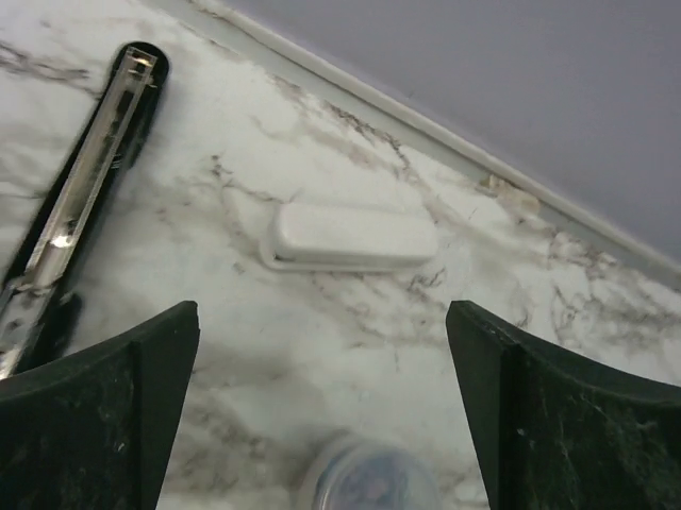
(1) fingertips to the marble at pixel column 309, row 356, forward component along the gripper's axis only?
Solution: around 3.0 centimetres
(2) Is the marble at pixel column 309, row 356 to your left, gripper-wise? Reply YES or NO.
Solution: YES
